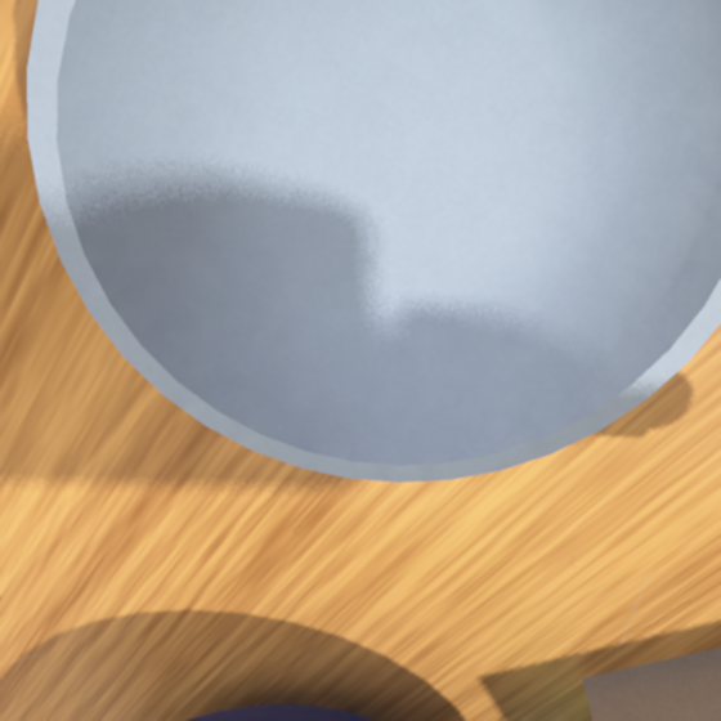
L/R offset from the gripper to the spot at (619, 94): 1.0in to the right
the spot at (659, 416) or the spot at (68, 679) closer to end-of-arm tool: The spot at (659, 416)
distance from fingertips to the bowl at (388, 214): 1.8in
